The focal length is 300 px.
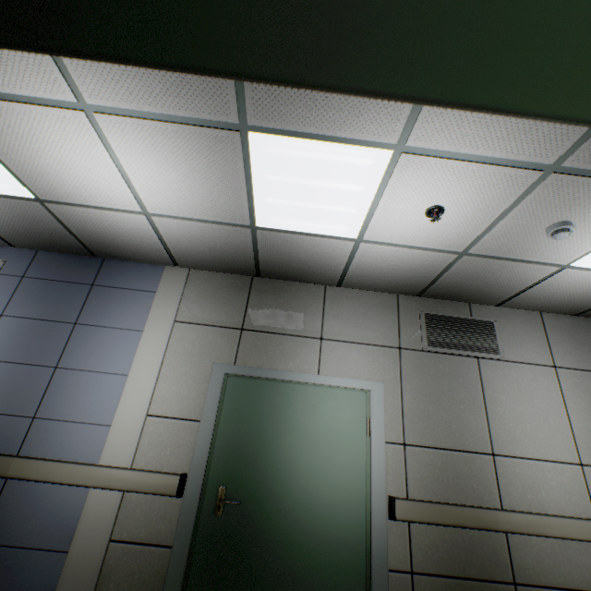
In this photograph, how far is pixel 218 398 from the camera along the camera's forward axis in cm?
304

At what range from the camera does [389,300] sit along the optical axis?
12.1 ft

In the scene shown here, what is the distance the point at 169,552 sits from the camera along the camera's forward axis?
252cm

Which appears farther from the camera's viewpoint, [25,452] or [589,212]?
[25,452]

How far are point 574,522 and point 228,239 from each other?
4.26 metres

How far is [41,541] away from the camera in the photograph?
2494 mm

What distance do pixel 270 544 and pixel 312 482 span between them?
0.60 m

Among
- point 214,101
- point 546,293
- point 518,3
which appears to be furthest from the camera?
point 546,293

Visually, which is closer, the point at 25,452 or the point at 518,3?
the point at 518,3

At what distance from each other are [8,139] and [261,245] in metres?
2.05

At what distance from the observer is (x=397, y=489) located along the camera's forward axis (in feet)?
9.28

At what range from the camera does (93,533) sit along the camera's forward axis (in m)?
2.52

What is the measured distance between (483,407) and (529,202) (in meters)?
2.18

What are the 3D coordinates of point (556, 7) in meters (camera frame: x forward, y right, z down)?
(0.35, 0.31, -0.35)

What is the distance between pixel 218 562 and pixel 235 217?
2980 mm

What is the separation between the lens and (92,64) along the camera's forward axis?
1624mm

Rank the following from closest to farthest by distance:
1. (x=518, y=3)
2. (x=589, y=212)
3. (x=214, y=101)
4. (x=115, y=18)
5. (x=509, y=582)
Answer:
1. (x=518, y=3)
2. (x=115, y=18)
3. (x=214, y=101)
4. (x=589, y=212)
5. (x=509, y=582)

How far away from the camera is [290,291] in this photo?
364cm

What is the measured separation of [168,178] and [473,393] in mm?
3697

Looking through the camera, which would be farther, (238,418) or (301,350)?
(301,350)

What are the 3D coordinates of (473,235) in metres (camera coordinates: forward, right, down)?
(2.57, 1.55, -0.52)

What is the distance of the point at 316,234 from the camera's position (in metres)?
2.79

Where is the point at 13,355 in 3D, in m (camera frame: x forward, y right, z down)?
(3.11, -2.96, 0.64)
